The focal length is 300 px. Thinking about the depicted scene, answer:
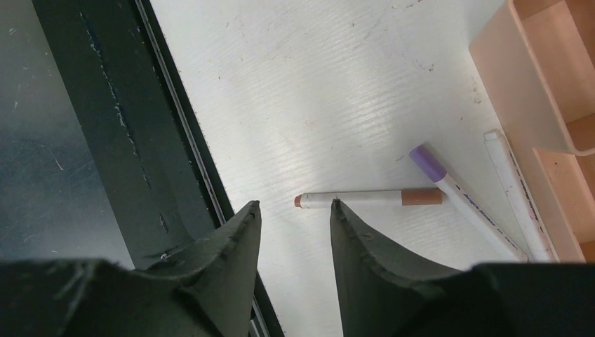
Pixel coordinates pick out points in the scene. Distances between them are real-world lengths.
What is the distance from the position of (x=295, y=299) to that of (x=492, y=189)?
20.1cm

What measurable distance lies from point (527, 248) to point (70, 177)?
1.610 feet

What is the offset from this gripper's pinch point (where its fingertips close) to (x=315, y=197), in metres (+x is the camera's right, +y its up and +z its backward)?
(0.018, -0.008, -0.124)

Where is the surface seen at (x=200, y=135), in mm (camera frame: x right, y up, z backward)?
(-99, 34, -313)

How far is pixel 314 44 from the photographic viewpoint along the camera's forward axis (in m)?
0.260

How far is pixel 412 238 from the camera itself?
0.834ft

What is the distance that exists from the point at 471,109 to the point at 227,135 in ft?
0.702

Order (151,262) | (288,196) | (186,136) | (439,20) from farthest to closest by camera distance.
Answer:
(151,262)
(186,136)
(288,196)
(439,20)

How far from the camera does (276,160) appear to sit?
0.286 metres

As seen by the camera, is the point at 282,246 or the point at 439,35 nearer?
the point at 439,35

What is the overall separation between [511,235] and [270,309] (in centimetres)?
23.1

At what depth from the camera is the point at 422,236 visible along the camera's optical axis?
252 millimetres

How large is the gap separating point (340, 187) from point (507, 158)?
0.127 m

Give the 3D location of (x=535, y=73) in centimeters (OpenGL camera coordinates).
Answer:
(11.4, 4.5, -14.2)

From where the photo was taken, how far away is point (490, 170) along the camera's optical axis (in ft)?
0.752

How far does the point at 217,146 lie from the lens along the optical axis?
0.305 m

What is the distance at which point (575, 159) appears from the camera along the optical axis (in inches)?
7.93

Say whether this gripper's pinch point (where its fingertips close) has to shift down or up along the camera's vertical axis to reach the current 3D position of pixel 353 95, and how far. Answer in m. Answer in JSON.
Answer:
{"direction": "up", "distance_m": 0.080}

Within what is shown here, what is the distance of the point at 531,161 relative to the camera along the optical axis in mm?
193

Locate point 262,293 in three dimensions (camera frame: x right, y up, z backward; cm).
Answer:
(-3.6, -13.1, -31.5)

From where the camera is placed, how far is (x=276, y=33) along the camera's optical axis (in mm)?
270

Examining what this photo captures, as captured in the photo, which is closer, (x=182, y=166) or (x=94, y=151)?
(x=182, y=166)

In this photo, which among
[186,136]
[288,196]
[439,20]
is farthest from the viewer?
[186,136]

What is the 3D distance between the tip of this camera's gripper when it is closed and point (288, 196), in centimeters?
13.7

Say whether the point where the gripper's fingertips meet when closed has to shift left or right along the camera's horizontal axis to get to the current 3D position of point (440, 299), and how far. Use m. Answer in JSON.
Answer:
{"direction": "right", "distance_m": 0.021}

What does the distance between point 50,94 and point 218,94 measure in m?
0.243

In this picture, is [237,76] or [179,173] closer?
[237,76]
